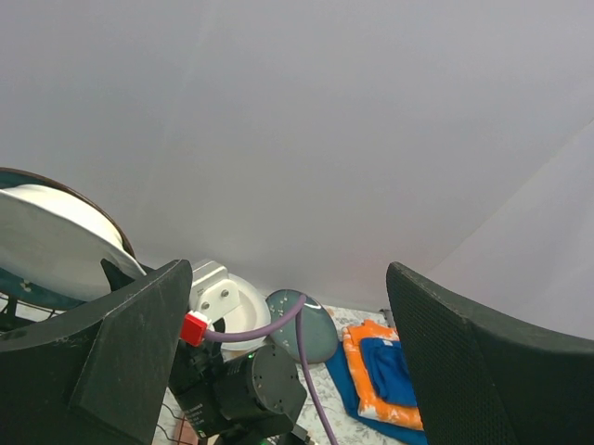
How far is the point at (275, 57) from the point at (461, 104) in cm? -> 39.0 cm.
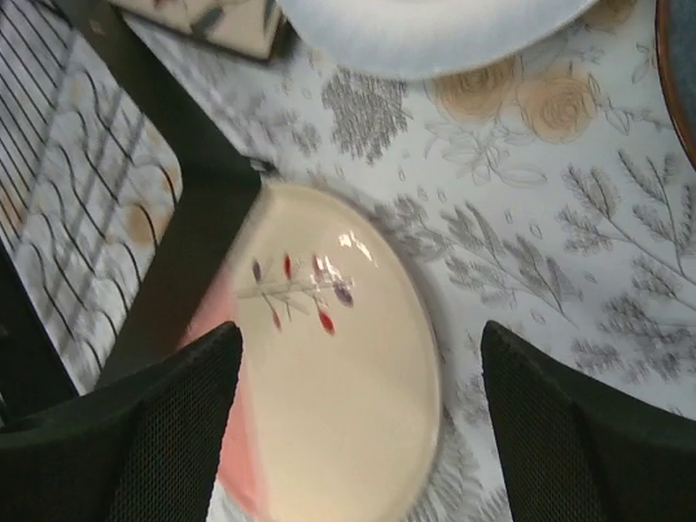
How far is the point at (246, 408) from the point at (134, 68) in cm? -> 21.9 cm.
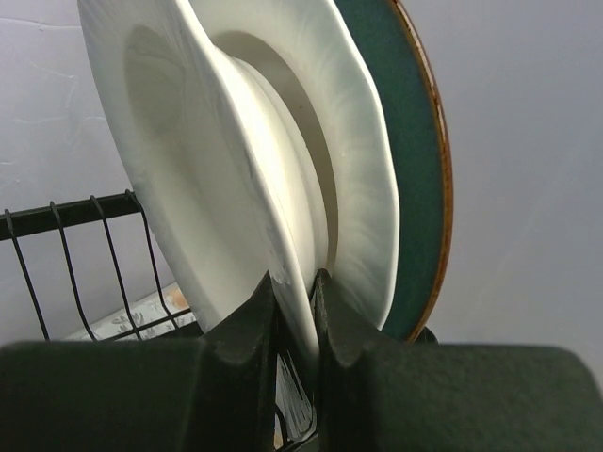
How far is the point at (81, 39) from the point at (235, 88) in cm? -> 32.3 cm.
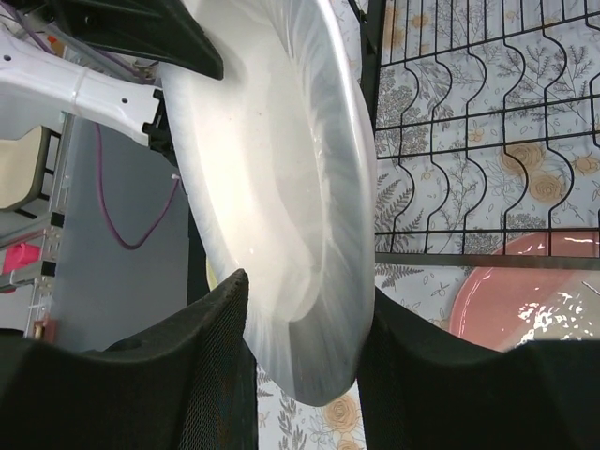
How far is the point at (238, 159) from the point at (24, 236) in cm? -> 86.5 cm.
